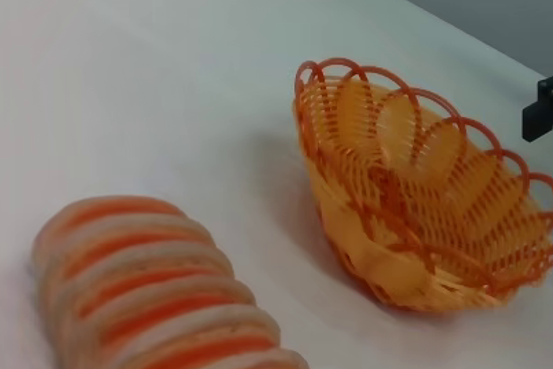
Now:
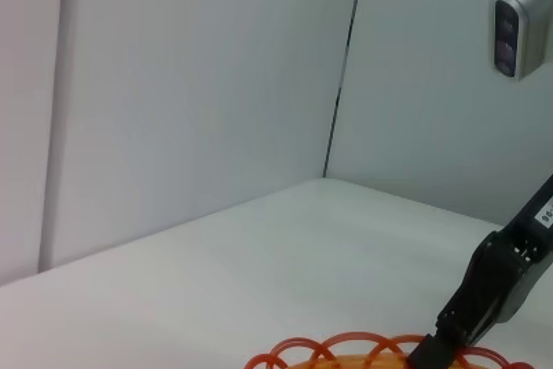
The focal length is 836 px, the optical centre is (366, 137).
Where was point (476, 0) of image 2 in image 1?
out of view
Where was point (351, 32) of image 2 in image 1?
out of view
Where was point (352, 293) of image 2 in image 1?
[293, 40]
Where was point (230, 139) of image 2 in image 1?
out of view
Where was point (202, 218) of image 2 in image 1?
out of view
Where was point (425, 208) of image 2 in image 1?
out of view
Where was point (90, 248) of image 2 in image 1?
out of view
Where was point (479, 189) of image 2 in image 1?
out of view
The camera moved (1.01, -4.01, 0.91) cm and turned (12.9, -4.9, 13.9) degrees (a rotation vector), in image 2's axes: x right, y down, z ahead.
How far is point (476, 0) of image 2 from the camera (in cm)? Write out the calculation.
Match in image 1: out of view, so can't triangulate
Depth ≈ 90.5 cm
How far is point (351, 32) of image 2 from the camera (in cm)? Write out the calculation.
Match in image 1: out of view, so can't triangulate
Depth ≈ 95.6 cm
